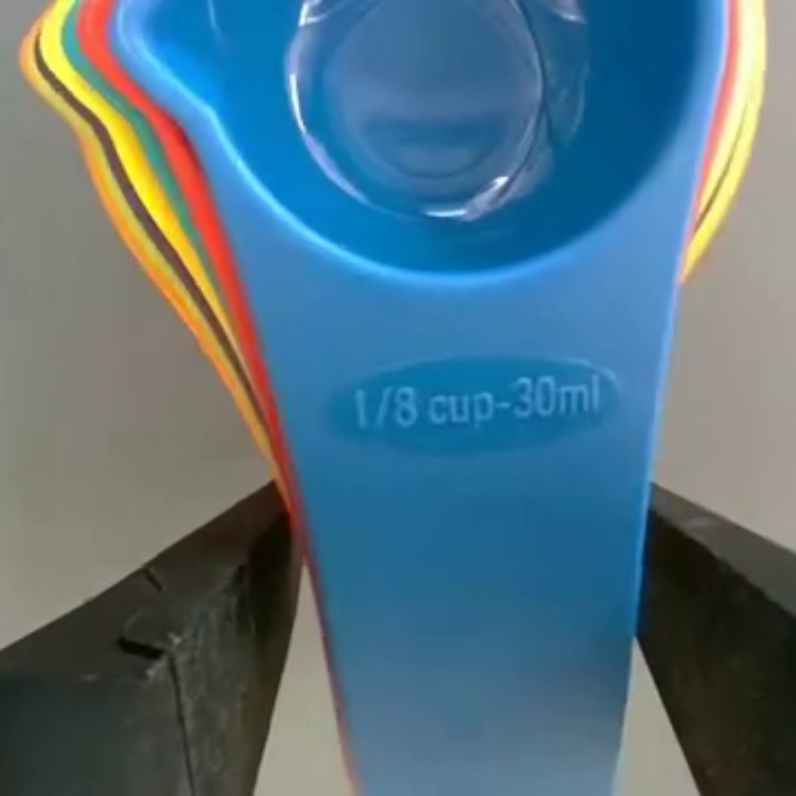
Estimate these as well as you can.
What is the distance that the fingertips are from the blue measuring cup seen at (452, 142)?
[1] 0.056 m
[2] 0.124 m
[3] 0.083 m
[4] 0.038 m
1

